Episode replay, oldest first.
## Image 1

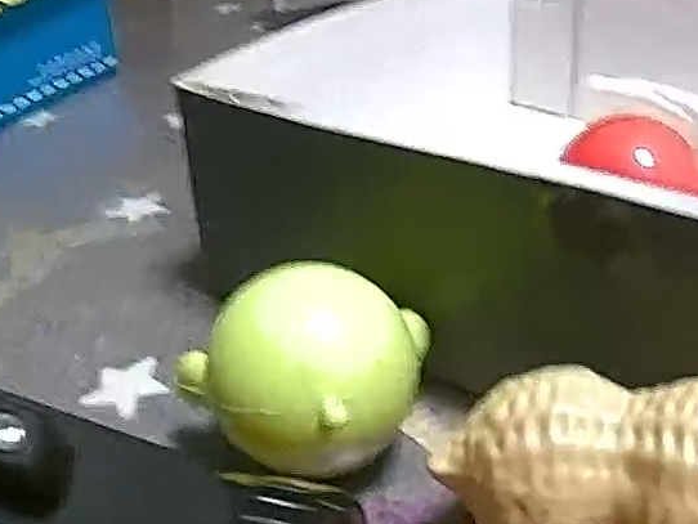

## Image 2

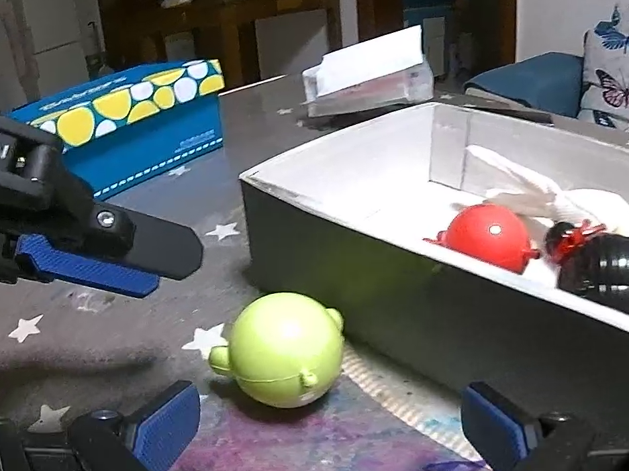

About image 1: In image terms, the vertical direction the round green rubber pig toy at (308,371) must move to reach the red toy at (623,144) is up.
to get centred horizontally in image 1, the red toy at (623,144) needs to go left.
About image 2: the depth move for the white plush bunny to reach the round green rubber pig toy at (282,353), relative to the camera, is closer
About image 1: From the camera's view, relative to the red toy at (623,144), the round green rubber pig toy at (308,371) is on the left.
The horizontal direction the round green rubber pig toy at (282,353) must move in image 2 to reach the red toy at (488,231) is right.
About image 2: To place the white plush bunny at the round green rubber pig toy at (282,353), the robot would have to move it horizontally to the left in the image.
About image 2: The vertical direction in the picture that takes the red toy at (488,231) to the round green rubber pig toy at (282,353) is down.
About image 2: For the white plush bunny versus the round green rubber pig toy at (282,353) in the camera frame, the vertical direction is up.
